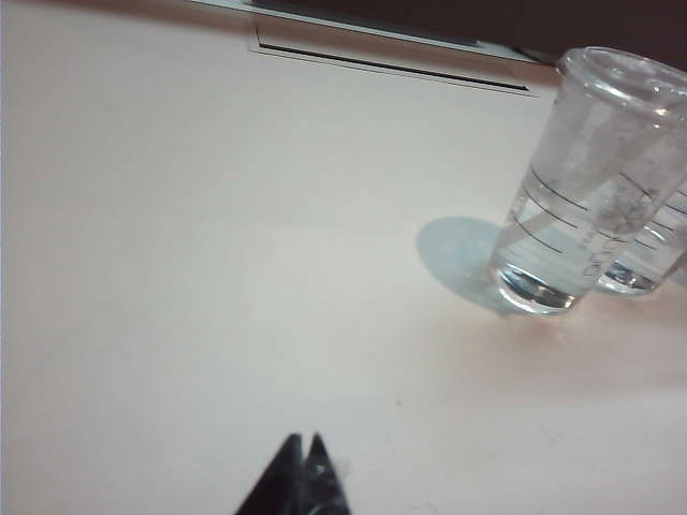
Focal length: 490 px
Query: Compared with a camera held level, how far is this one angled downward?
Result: 39°
